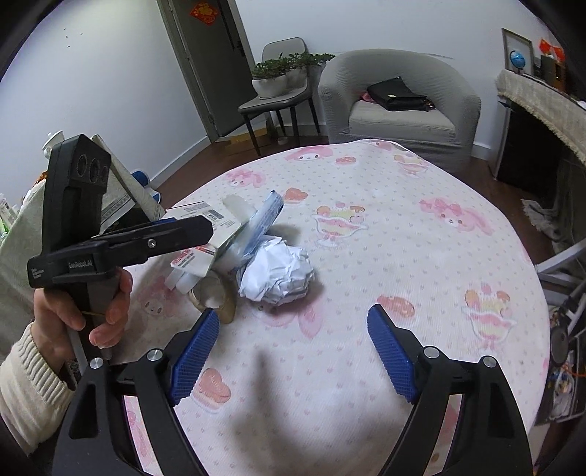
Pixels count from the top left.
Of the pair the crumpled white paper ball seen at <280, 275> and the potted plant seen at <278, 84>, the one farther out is the potted plant.
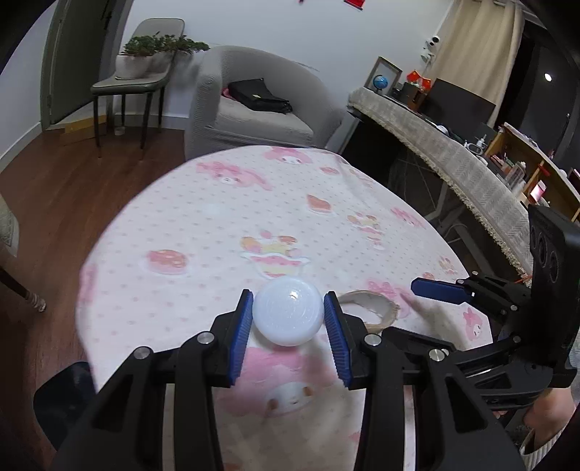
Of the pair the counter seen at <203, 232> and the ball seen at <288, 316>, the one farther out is the counter.
